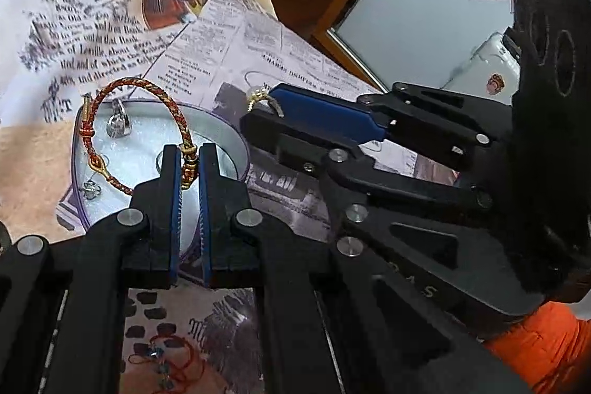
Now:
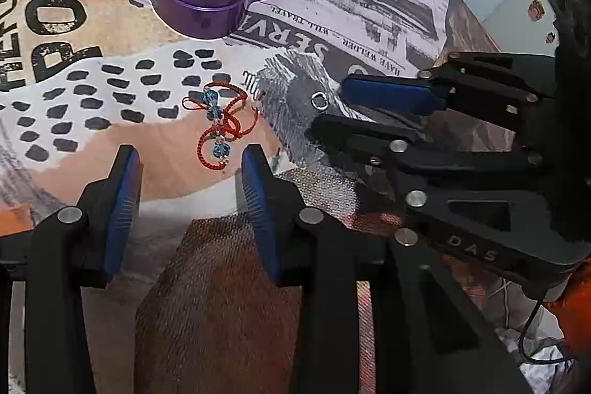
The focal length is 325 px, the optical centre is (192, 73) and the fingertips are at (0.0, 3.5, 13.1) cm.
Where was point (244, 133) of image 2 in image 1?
[192, 381]
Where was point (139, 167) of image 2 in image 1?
out of view
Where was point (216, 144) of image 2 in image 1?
out of view
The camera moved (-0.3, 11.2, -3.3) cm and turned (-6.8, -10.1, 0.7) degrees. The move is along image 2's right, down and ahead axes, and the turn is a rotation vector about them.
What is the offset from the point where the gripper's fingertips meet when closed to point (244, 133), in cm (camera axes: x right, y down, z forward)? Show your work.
Match in image 1: (192, 381)
Lens distortion: too large to triangulate
Estimated depth: about 15.6 cm
Right of the camera = (x - centre x) * depth / focal length = (244 - 192) * 15.6 / 325 = 2.5 cm
Down from the camera = (y - centre y) * depth / focal length = (133 - 73) * 15.6 / 325 = 2.9 cm
Offset = (right, down, depth) - fingertips = (2.5, 2.9, 15.6) - (0.0, 3.5, 13.1) = (2.5, -0.6, 2.5) cm
Would closing now pinch that exact spot? no
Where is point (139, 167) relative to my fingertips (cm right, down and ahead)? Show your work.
Match in image 1: out of view, so can't triangulate
Estimated depth: about 12.0 cm
Right of the camera = (x - centre x) * depth / focal length = (139 - 192) * 12.0 / 325 = -2.0 cm
Down from the camera = (y - centre y) * depth / focal length = (167 - 73) * 12.0 / 325 = 3.5 cm
Offset = (right, down, depth) - fingertips = (-2.0, 3.5, 12.0) - (0.0, 3.5, 13.1) = (-2.0, 0.0, -1.1) cm
Would closing now pinch that exact spot? maybe
